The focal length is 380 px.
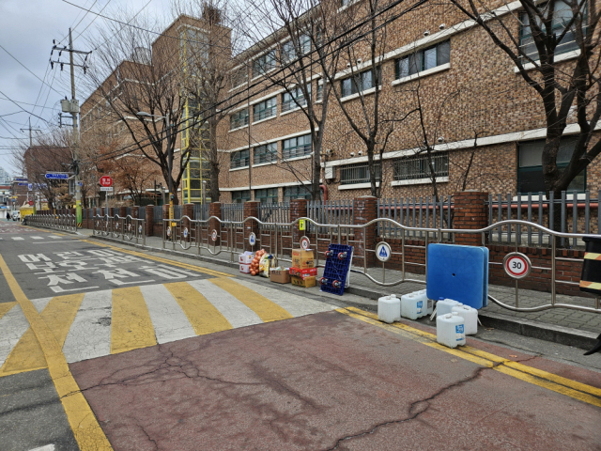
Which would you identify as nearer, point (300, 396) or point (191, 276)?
point (300, 396)

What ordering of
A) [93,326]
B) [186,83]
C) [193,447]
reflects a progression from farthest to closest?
[186,83] → [93,326] → [193,447]

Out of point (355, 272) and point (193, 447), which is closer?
point (193, 447)

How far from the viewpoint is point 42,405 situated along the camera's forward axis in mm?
3533

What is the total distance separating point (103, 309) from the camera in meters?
6.87

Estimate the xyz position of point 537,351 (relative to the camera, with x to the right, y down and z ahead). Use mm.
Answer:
(3011, 1604, 4867)

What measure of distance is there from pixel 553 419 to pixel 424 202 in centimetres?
691

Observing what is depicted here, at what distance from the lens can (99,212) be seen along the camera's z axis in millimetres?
31531

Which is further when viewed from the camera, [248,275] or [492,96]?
[492,96]

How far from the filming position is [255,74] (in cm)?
2103

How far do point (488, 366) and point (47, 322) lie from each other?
6.38 m

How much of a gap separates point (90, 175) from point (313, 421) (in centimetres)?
4676

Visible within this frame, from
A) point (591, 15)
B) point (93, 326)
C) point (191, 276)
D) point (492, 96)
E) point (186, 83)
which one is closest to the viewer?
point (93, 326)

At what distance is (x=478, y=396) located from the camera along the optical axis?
3.62m

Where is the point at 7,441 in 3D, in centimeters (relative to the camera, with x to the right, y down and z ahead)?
(-227, 168, 298)

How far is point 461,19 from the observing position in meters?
16.5

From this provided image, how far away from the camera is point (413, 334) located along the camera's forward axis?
18.1 ft

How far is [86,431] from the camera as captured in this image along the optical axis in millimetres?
3084

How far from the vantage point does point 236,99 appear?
28.6m

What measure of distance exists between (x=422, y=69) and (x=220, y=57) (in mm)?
9878

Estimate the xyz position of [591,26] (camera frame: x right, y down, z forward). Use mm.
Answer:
(5444, -3720, 7180)

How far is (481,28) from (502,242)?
39.4 feet

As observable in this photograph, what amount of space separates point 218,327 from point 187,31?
19.2 m
